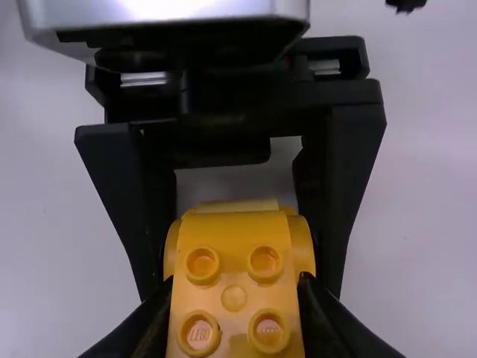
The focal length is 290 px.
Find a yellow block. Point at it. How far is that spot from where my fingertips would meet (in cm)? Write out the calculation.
Where the fingertips would meet: at (241, 289), depth ~ 9.5 cm
Yellow block: at (235, 261), depth ~ 8.2 cm
Ahead = object depth - fingertip depth = 8.2 - 9.5 = -1.3 cm
Right of the fingertips ~ -0.2 cm
Down from the fingertips ~ -1.3 cm
Total distance = sqrt(ahead**2 + right**2 + down**2) = sqrt((-1.3)**2 + (-0.2)**2 + (-1.3)**2) = 1.8 cm
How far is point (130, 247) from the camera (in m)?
0.098
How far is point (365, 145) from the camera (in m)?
0.095
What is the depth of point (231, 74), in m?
0.098
